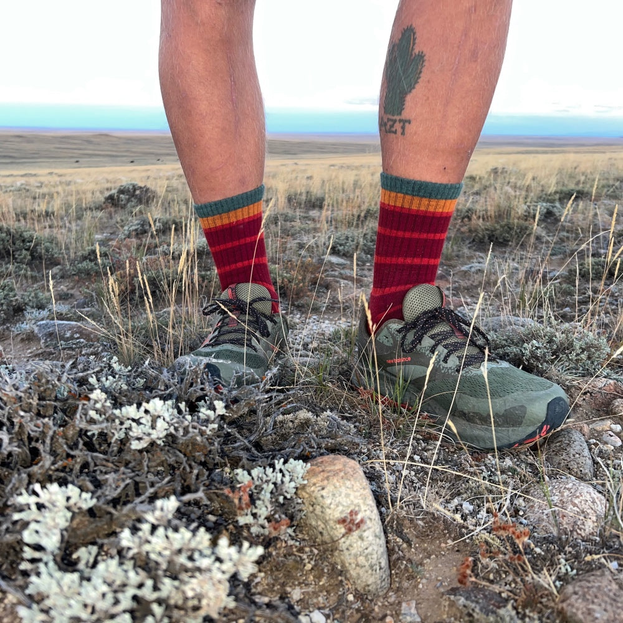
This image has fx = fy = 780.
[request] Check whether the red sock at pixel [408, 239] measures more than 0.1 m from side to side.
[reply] no
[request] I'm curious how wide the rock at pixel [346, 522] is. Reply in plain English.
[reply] To grasp the rock at pixel [346, 522], the gripper must open about 0.066 m.
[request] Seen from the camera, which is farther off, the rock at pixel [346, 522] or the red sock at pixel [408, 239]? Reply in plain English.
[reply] Between the rock at pixel [346, 522] and the red sock at pixel [408, 239], the object deeper in the scene is the red sock.
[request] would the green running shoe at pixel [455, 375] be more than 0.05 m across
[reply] yes
